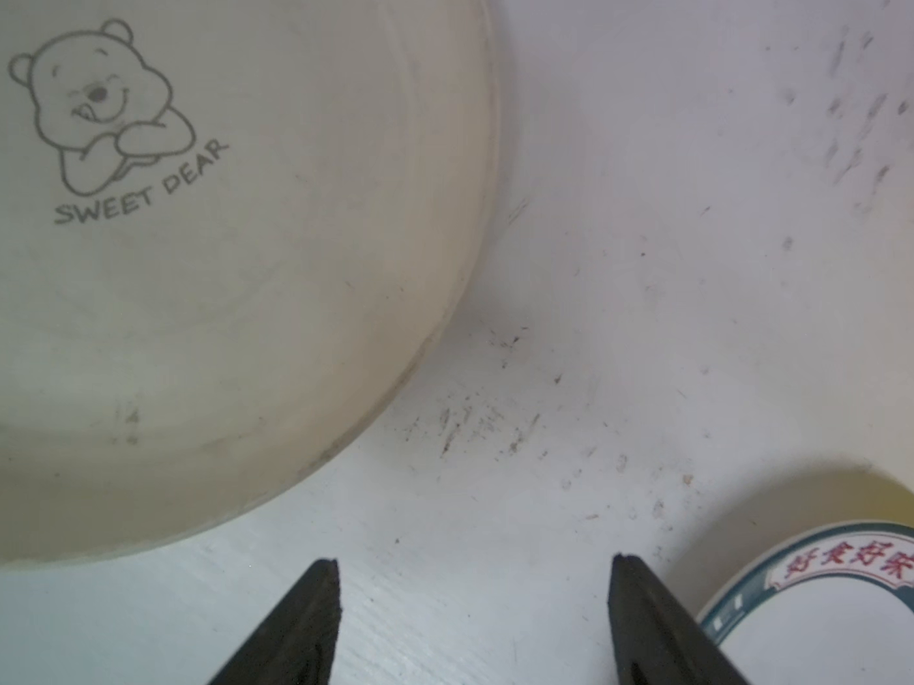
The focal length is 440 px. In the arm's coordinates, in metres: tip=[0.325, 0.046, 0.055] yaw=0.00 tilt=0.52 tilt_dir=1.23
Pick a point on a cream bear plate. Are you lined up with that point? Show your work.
Cream bear plate: pixel (181, 144)
Going straight down, the gripper lands at: (448, 504)
Offset right in the picture ≈ -0.076 m
Offset up in the picture ≈ 0.102 m
Picture right, in the arm's axes = (cos(yaw), sin(yaw)) = (cos(0.00), sin(0.00)) = (1.000, 0.000)
Picture up, in the arm's axes = (-sin(yaw), cos(yaw)) = (0.000, 1.000)
Move = offset right * picture right + offset up * picture up = -0.076 * (1.000, 0.000) + 0.102 * (0.000, 1.000) = (-0.076, 0.102) m
Target = tip + move = (0.325, 0.046) + (-0.076, 0.102) = (0.249, 0.148) m
Distance to move = sqrt((-0.076)^2 + 0.102^2) = 0.127 m
Lined up (within 0.02 m)? 0.127 >= 0.02, so no
